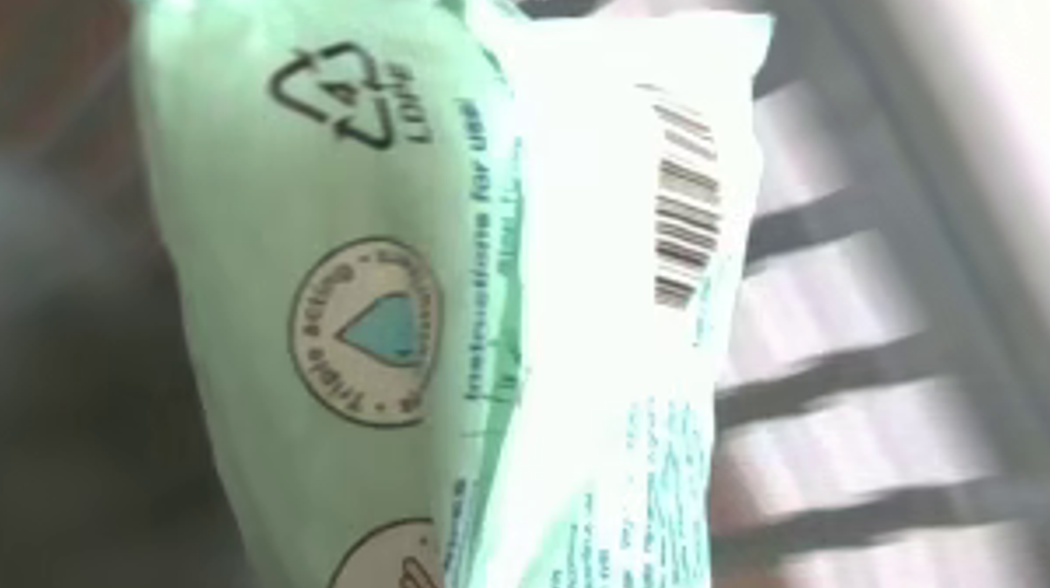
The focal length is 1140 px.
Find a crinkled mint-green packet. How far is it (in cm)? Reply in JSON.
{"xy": [456, 173], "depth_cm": 10.6}
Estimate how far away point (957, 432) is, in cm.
24.6
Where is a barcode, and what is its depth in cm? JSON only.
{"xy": [691, 187], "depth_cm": 13.3}
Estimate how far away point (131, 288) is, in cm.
36.5
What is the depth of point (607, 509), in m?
0.121
